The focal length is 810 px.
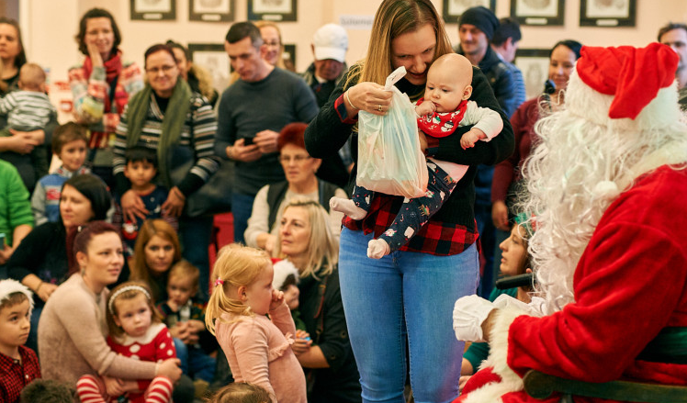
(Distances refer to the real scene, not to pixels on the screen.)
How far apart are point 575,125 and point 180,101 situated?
303cm

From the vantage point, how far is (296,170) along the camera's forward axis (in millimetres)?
3811

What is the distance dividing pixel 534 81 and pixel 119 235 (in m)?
4.04

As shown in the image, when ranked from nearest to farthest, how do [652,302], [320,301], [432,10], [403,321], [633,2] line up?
[652,302]
[432,10]
[403,321]
[320,301]
[633,2]

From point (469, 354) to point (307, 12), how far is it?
487cm

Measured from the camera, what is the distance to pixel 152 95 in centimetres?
444

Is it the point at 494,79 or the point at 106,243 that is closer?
the point at 106,243

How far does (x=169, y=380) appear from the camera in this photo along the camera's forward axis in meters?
3.39

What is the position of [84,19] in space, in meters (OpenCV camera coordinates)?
(-1.50, -1.06, 4.74)

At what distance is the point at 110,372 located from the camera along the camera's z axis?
3.35 meters

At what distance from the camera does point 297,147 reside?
380cm

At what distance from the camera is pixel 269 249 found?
12.1 feet

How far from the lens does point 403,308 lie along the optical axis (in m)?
2.33

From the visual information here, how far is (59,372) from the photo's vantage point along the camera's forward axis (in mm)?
3379

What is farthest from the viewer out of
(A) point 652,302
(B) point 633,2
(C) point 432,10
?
(B) point 633,2

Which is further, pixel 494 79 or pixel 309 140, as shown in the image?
pixel 494 79

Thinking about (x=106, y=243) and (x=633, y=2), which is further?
(x=633, y=2)

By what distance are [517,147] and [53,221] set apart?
2384 millimetres

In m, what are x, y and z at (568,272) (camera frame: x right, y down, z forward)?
(0.50, 0.16, 1.82)

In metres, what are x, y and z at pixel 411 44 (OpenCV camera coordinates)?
(0.18, -0.42, 2.16)

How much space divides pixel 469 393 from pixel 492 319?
0.58 ft

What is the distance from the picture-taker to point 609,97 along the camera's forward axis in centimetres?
172

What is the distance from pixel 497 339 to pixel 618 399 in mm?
281
